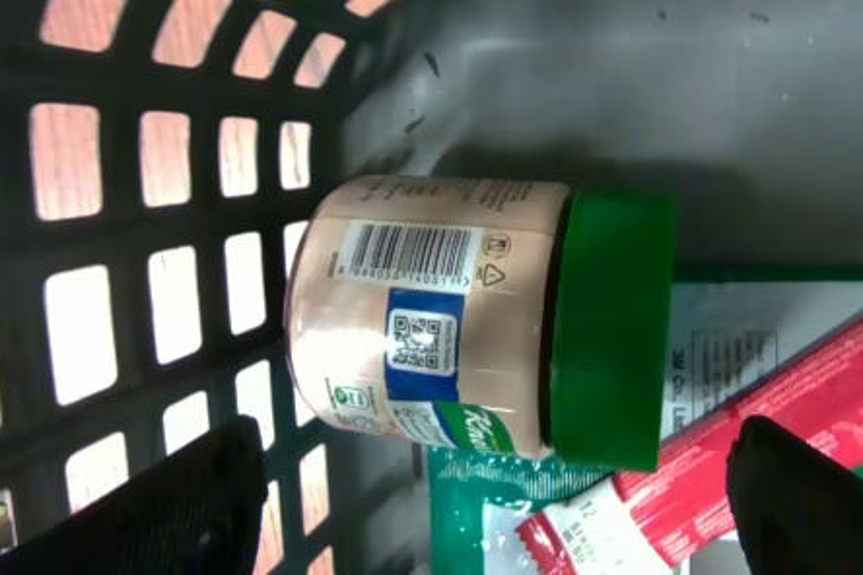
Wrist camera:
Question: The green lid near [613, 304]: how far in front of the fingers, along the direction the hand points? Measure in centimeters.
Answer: 3.4 centimeters

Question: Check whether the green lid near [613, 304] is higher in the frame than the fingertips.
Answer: yes

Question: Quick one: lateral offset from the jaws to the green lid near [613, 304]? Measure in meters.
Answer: 0.024 meters right

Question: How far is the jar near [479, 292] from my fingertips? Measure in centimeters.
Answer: 3.9 centimeters

